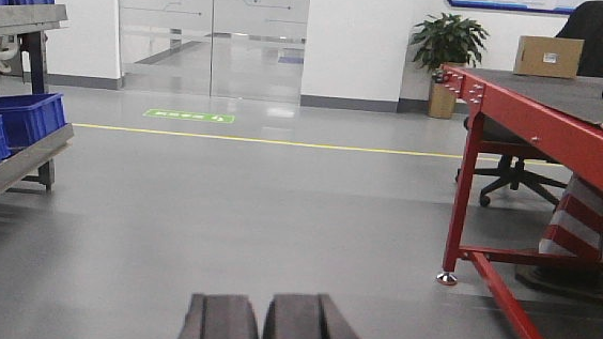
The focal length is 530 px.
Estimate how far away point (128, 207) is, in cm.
253.5
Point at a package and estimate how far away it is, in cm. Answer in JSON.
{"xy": [542, 56], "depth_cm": 213.8}
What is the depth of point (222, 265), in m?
2.069
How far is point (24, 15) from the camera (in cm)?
199.9
